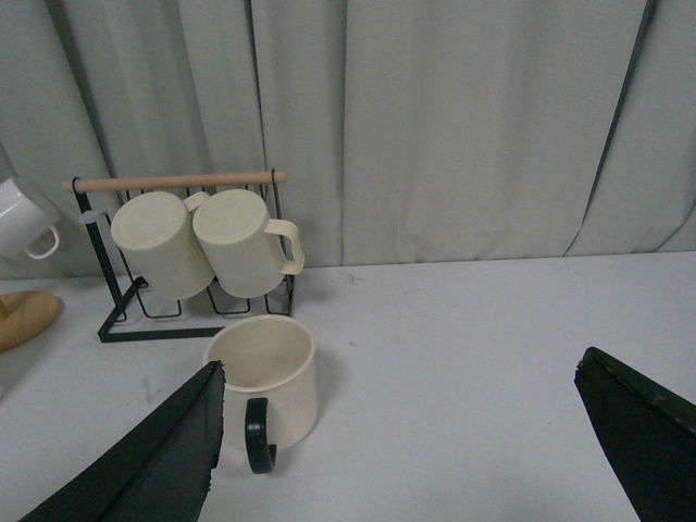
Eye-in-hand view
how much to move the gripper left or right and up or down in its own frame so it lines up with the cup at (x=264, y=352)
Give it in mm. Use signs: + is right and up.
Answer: [-93, -221]
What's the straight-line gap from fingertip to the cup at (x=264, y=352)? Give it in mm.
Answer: 350
